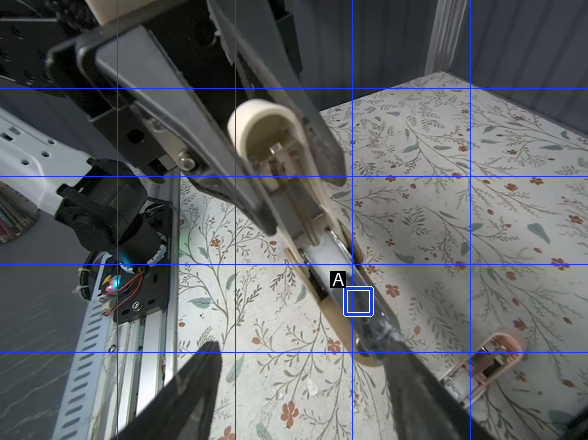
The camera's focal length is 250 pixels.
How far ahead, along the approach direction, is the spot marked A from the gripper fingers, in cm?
approximately 1.1cm
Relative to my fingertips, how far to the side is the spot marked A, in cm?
right: 2.3cm
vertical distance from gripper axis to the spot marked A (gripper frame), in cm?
up: 1.4cm
